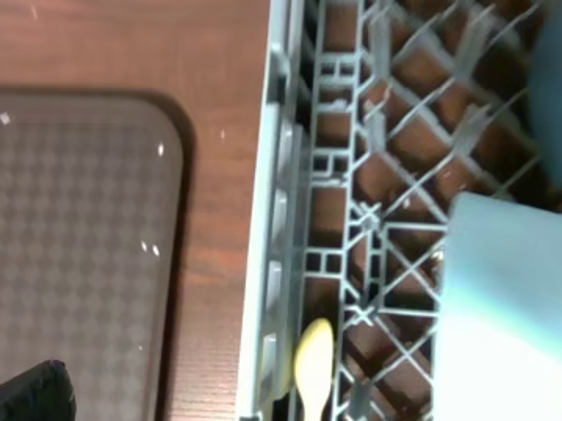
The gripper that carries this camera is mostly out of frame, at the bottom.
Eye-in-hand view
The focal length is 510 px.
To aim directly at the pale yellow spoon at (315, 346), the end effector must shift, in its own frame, down.
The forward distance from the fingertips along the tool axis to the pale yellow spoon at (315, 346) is 0.172 meters.
